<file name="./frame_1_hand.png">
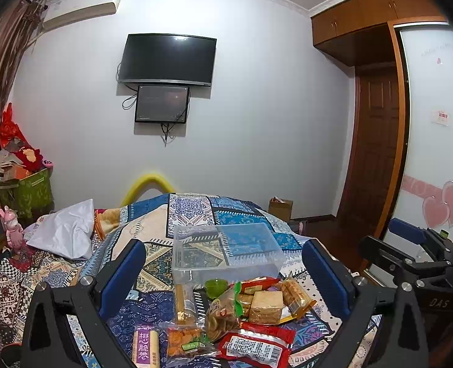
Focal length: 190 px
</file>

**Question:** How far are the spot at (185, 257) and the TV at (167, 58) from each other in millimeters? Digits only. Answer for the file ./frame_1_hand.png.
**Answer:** 1371

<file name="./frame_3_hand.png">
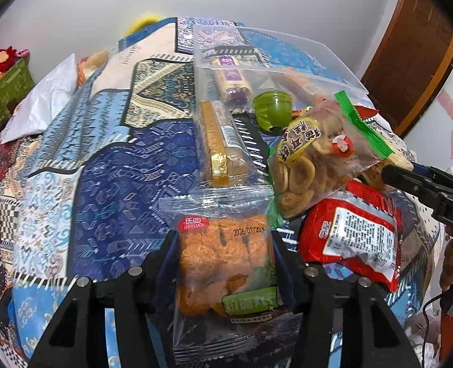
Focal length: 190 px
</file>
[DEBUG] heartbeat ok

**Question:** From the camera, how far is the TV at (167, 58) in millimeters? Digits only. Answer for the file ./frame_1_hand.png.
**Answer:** 1150

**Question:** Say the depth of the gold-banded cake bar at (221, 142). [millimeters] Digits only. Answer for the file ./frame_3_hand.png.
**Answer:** 142

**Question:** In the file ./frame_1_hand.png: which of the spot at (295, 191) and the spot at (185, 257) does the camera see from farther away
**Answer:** spot at (295, 191)

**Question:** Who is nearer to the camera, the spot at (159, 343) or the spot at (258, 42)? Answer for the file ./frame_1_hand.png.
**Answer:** spot at (159, 343)

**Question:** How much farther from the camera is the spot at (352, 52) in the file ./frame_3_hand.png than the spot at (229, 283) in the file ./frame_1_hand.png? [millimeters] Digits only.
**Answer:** 878

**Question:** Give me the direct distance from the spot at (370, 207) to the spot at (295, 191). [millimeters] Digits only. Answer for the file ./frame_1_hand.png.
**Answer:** 898

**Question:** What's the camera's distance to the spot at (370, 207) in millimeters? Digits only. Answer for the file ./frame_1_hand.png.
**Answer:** 1606

